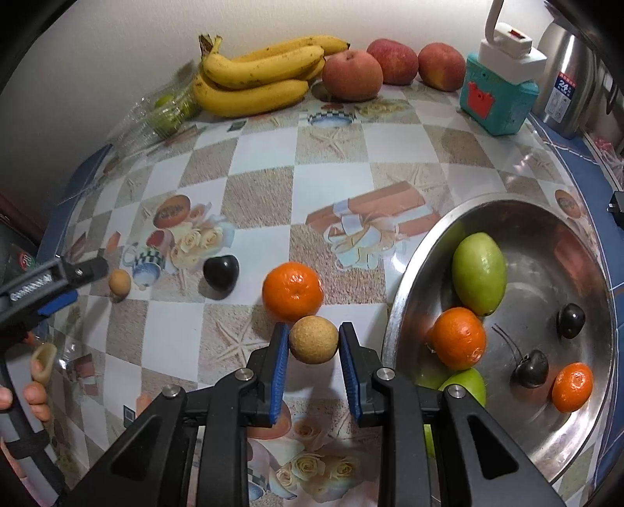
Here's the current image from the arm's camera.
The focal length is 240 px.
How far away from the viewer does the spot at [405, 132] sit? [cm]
Close to 20.2 cm.

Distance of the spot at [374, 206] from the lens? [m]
Estimated at 0.176 m.

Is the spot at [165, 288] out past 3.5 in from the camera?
Yes.

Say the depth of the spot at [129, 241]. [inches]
8.5 in, roughly.

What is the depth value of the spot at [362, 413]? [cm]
Around 6.5 cm.

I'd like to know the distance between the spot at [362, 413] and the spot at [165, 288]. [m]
Approximately 0.190 m.

